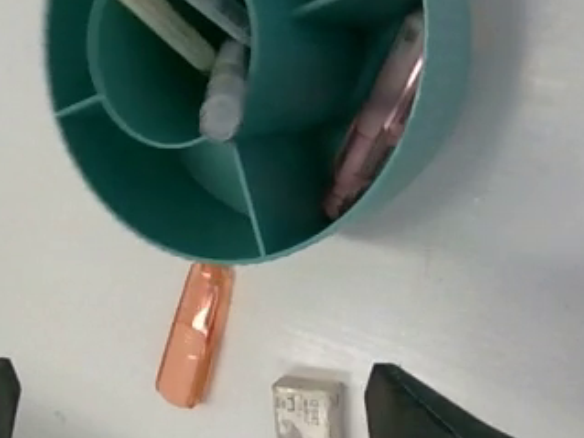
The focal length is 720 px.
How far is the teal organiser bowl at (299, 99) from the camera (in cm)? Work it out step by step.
Real span ≈ 15.6 cm
Opposite edges: (48, 78), (468, 45)
Span in the image = sqrt((468 - 48)^2 + (78 - 45)^2) = 421 px
Distance = focal length * real span / span in the image = 720 * 15.6 / 421 = 26.7 cm
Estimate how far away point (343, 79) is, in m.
0.275
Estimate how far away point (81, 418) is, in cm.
45.0
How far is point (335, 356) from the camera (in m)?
0.350
